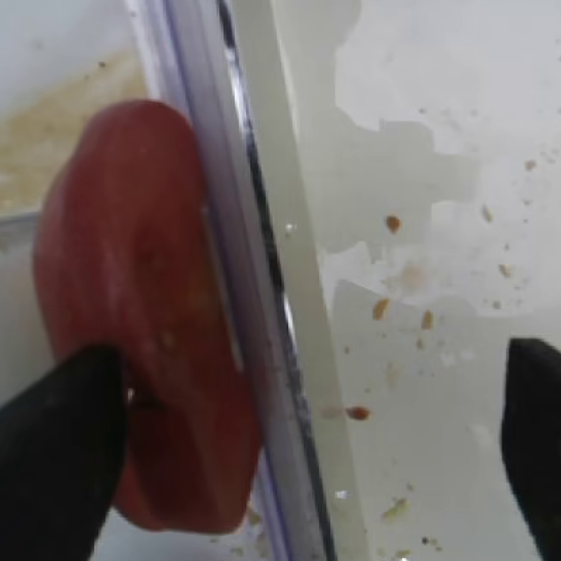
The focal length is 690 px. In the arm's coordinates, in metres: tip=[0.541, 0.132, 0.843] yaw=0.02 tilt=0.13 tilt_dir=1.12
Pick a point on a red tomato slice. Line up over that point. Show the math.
Red tomato slice: at (121, 260)
Spot straight below the gripper: (297, 282)
Gap right in the image ≈ -0.033 m
Gap up in the image ≈ 0.025 m
Image right, in the arm's axes = (cos(yaw), sin(yaw)) = (cos(0.02), sin(0.02)) = (1.000, 0.020)
Image up, in the arm's axes = (-sin(yaw), cos(yaw)) = (-0.020, 1.000)
Move = gap right × image right + gap up × image up = -0.033 × (1.000, 0.020) + 0.025 × (-0.020, 1.000) = (-0.034, 0.024) m
Goal = tip + move = (0.541, 0.132) + (-0.034, 0.024) = (0.507, 0.156) m
Length of the move = √((-0.034)² + 0.024²) = 0.042 m
Lined up before moving (within 0.02 m)? 0.042 ≥ 0.02, so no
